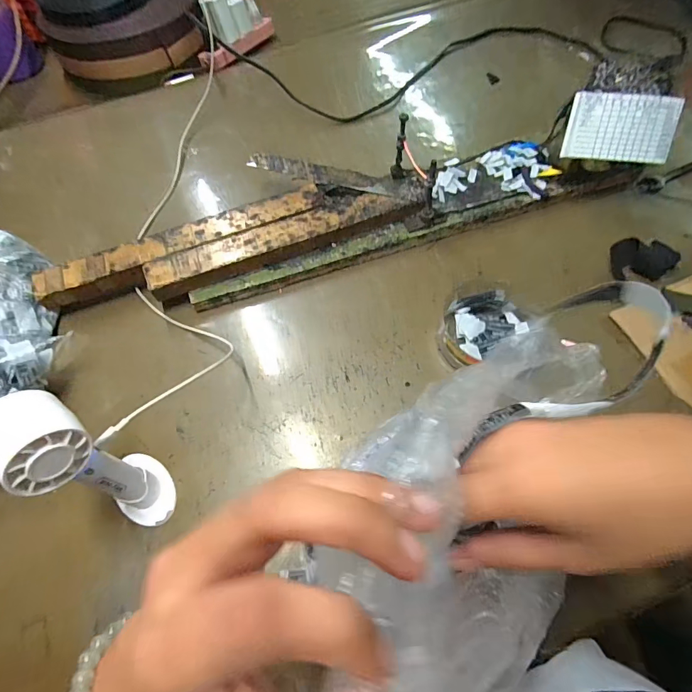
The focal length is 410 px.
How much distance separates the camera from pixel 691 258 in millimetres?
472

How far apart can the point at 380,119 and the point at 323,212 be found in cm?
24.0

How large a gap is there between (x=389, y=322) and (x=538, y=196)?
0.247 meters

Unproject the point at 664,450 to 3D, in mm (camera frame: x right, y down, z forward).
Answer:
(124, 41, 159)

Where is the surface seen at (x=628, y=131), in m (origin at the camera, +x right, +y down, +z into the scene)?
(0.297, -0.226, 0.432)

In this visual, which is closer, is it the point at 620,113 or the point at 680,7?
the point at 620,113

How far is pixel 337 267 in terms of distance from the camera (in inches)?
18.62

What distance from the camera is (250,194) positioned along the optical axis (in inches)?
21.52

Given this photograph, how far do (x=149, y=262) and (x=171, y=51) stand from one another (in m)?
0.431

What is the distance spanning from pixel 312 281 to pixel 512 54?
0.530 m

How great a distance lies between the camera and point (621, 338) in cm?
42.4

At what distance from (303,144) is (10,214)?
524 millimetres

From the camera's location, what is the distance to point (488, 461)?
0.174 metres

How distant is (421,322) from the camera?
0.441m

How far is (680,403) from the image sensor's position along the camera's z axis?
384 millimetres

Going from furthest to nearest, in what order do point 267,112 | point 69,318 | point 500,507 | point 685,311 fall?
point 267,112
point 69,318
point 685,311
point 500,507

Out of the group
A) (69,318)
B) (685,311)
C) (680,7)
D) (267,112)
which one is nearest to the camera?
(685,311)

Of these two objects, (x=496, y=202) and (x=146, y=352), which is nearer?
(x=146, y=352)

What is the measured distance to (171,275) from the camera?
43.4cm

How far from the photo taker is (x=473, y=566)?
194 millimetres

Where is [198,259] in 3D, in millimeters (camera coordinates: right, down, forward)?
(-159, -94, 443)

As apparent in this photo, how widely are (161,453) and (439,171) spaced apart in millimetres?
455

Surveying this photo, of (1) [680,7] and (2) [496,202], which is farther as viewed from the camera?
(1) [680,7]
